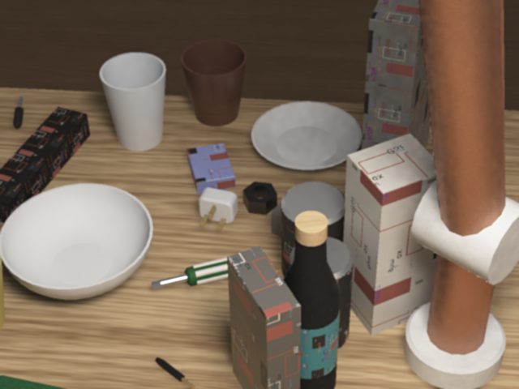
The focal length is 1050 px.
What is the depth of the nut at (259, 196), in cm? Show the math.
Physical size ~ 4.3 cm
Endpoints: (259, 181), (259, 214)
Size in pixels = 214 - 181 = 33 px
Distance from the camera = focal length * physical size / size in pixels = 1050 * 4.3 / 33 = 136.8 cm
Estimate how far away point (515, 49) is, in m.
3.012
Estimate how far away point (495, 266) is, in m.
0.985
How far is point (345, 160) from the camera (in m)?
1.359
